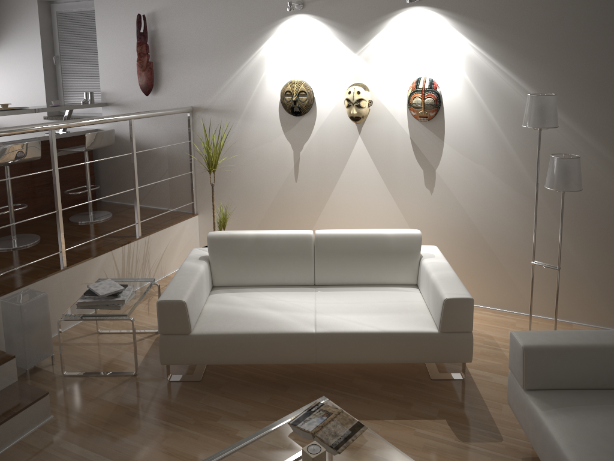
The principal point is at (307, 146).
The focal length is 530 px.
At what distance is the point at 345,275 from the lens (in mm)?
3519

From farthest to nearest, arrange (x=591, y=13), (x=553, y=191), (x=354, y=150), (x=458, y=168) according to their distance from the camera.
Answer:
(x=354, y=150) > (x=458, y=168) > (x=553, y=191) > (x=591, y=13)

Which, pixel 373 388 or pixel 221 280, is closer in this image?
pixel 373 388

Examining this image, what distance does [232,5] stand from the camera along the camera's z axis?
15.2 feet

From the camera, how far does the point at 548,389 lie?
2393 millimetres

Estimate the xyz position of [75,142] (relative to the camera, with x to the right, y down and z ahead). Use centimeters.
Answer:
(-235, -4, 533)

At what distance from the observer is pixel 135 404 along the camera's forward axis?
2.93 m

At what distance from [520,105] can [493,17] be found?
25.7 inches

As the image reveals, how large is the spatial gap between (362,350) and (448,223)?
1479 mm

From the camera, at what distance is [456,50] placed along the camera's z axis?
3867 millimetres

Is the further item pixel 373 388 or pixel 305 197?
pixel 305 197

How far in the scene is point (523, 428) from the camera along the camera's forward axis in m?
2.38

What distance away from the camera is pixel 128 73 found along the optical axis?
528cm

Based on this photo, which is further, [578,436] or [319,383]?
[319,383]

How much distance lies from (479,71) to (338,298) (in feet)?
6.26

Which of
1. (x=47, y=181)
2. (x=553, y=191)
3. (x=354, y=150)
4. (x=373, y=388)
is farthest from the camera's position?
(x=47, y=181)

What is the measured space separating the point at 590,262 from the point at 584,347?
148cm

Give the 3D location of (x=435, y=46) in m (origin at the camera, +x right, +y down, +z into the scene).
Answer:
(0.96, -0.75, 3.92)

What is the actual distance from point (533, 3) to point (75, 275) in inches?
149

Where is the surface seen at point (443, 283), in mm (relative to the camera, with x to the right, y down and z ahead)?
(804, 804, 3093)

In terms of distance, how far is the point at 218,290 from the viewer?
349cm

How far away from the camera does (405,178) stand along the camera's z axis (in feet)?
13.7

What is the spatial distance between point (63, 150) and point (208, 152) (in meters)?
1.58
